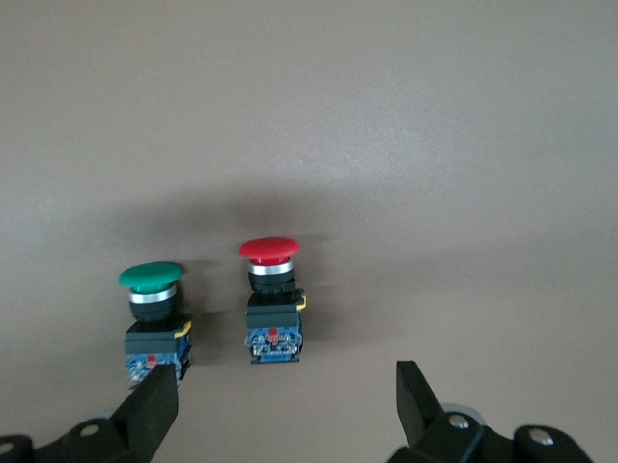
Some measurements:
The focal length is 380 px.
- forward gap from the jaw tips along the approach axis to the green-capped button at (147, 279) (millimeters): 75
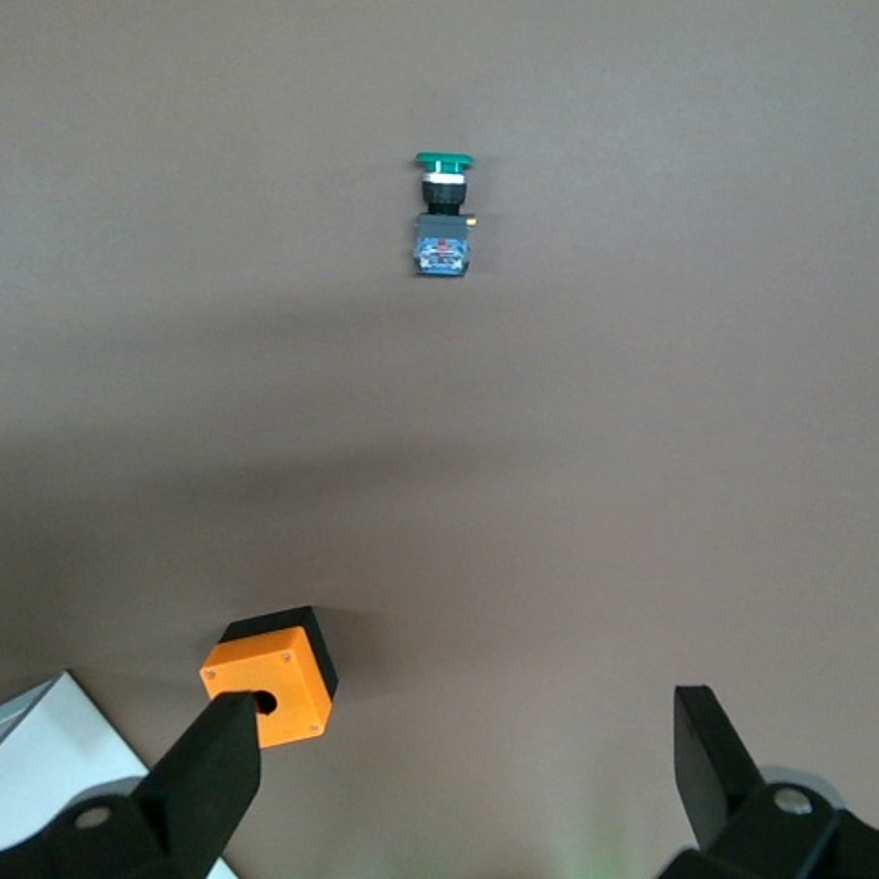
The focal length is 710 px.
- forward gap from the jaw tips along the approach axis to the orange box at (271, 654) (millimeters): 340
